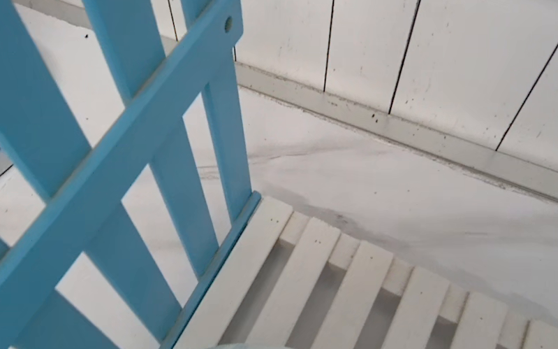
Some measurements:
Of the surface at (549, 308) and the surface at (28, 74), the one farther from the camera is the surface at (549, 308).
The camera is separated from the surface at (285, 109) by 0.350 metres.
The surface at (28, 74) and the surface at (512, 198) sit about 0.278 metres from each other.
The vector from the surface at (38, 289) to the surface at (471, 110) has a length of 0.297 metres.
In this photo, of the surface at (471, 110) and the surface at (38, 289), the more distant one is the surface at (471, 110).
